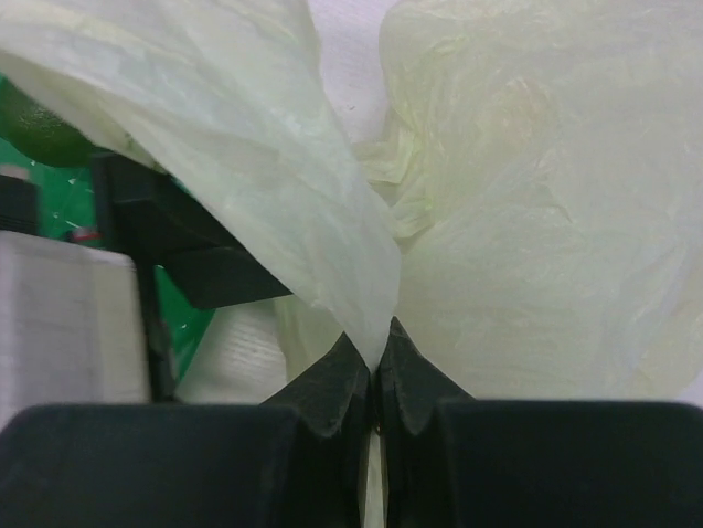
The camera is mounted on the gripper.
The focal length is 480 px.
From the lens, the spot at (341, 359) is about 10.2cm away.
From the lens, the spot at (371, 368) is about 9.8cm away.
From the lens, the spot at (94, 307) is about 9.3cm away.
From the lens, the spot at (560, 173) is about 35.1cm away.
From the lens, the spot at (483, 145) is about 34.5cm away.
From the lens, the spot at (136, 161) is about 16.3cm away.
From where the picture was taken, the spot at (194, 284) is about 21.3cm away.
The real-world distance between the spot at (341, 359) and the spot at (483, 145) is approximately 28.3cm.
